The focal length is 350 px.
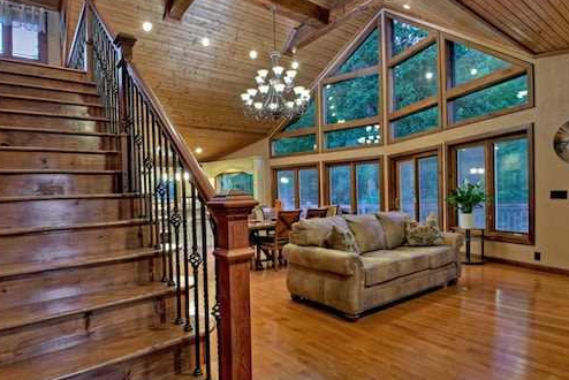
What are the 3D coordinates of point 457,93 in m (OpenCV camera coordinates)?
(2.84, -1.58, 6.08)

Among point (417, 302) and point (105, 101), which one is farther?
point (417, 302)

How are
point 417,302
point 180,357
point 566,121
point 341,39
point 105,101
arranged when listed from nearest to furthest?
point 180,357
point 105,101
point 417,302
point 566,121
point 341,39

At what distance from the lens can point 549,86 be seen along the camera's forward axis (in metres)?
4.93

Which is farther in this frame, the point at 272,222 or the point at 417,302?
the point at 272,222

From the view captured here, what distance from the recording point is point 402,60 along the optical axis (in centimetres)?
727

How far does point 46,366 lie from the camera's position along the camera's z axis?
1.35m

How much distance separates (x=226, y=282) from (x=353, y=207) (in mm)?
7189

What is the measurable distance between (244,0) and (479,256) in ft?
18.9

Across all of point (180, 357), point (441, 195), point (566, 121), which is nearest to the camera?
point (180, 357)

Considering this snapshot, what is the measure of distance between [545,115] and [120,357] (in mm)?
5704

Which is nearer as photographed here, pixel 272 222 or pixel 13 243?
pixel 13 243

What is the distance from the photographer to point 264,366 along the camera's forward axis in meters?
2.37

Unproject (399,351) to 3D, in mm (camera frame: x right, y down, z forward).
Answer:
(818, 1168, 2595)

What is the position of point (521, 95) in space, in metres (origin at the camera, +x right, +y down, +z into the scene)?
(3.36, -1.35, 5.31)

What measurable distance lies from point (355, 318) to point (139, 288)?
6.75ft

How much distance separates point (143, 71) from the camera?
6.66 metres

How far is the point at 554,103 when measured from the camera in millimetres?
4890

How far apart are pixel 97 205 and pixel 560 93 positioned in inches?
220

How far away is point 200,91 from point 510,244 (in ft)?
20.5

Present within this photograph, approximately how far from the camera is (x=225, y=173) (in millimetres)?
10183

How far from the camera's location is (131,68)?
2.34 metres

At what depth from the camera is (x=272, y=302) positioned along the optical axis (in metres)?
3.78
